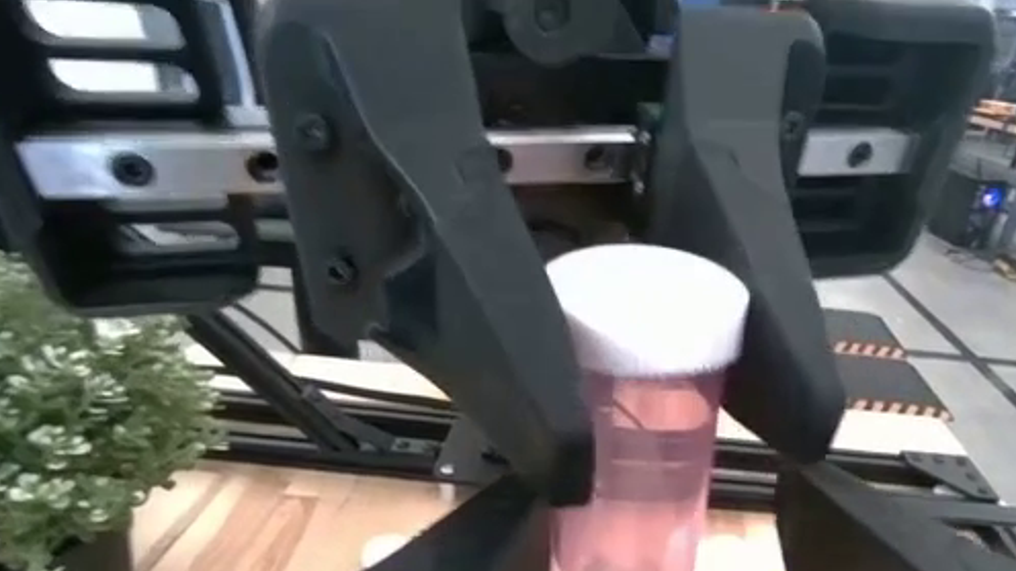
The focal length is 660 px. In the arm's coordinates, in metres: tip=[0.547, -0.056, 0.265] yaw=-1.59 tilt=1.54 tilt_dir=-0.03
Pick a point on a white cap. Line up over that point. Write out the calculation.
White cap: pixel (648, 314)
Spot straight below the gripper: (669, 478)
Gap right in the image ≈ -0.010 m
Gap up in the image ≈ -0.019 m (measured in the arm's xy plane; from this camera angle, the point appears above the landing spot)
Image right, in the arm's axes = (cos(yaw), sin(yaw)) = (cos(-1.59), sin(-1.59)) = (-0.019, -1.000)
Image up, in the arm's axes = (-sin(yaw), cos(yaw)) = (1.000, -0.019)
Move = gap right × image right + gap up × image up = -0.010 × (-0.019, -1.000) + (-0.019) × (1.000, -0.019) = (-0.019, 0.010) m
Goal = tip + move = (0.547, -0.056) + (-0.019, 0.010) = (0.528, -0.046) m
Length of the move = √((-0.019)² + 0.010²) = 0.021 m
Lined up to begin with (within 0.02 m)? 0.021 ≥ 0.02, so no
